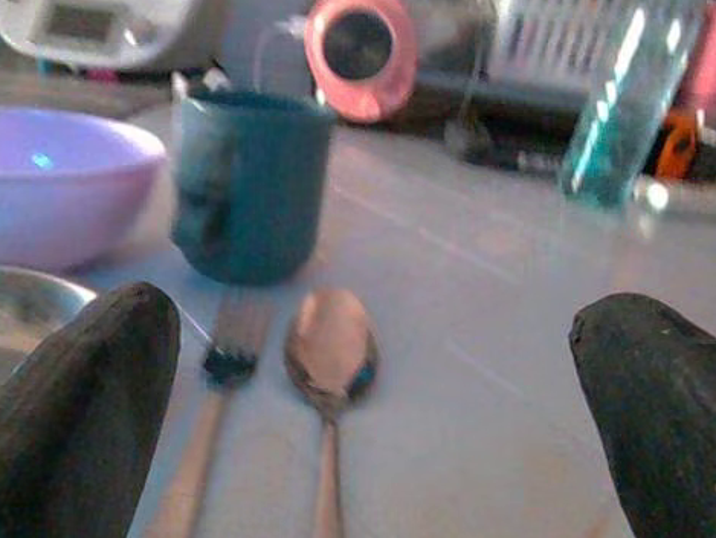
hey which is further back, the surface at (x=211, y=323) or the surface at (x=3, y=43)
The surface at (x=3, y=43).
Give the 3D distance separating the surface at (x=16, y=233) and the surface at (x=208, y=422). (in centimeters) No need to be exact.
11 cm.
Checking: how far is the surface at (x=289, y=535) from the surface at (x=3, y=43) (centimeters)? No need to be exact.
99 cm.
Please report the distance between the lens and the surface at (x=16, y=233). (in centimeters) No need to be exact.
24 cm.
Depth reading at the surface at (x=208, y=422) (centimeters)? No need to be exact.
21 cm.
